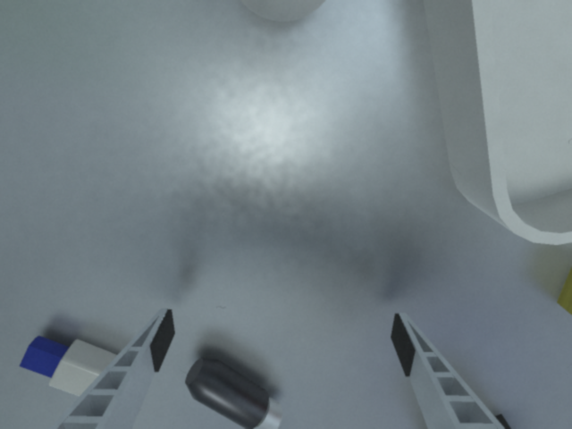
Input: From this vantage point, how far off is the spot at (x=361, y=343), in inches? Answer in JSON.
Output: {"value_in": 6.9}
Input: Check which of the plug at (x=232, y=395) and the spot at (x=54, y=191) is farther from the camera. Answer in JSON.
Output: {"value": "plug at (x=232, y=395)"}
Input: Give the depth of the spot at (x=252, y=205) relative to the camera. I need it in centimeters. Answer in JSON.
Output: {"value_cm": 14.2}
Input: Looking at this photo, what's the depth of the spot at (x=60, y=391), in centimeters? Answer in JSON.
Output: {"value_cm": 18.3}
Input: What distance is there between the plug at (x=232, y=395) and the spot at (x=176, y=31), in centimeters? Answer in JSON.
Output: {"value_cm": 15.8}
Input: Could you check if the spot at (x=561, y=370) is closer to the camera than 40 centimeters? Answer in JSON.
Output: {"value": true}
